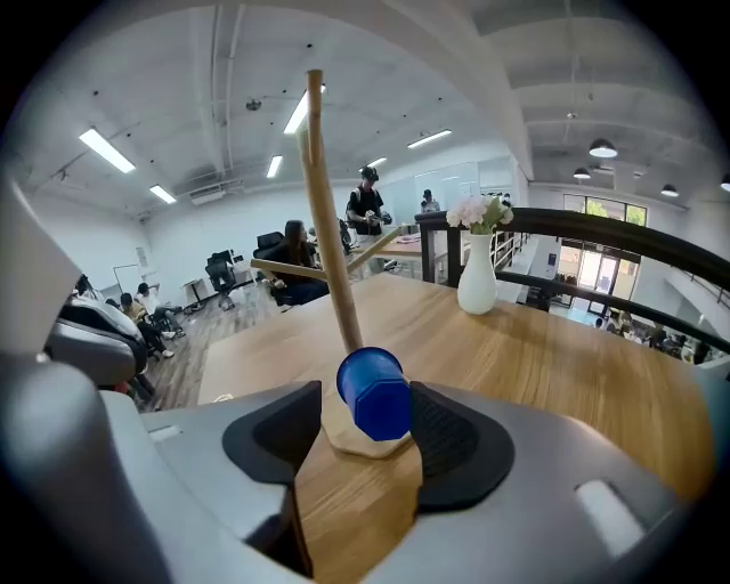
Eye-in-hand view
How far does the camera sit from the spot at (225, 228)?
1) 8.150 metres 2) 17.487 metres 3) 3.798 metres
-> 3) 3.798 metres
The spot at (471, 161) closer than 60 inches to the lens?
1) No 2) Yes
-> 1) No
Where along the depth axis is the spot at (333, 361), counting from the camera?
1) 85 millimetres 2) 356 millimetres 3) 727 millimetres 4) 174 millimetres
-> 2) 356 millimetres
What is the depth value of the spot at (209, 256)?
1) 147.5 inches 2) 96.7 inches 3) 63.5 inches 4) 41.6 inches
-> 1) 147.5 inches
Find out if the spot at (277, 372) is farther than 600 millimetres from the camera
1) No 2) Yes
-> 1) No
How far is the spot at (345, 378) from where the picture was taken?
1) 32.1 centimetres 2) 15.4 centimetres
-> 2) 15.4 centimetres
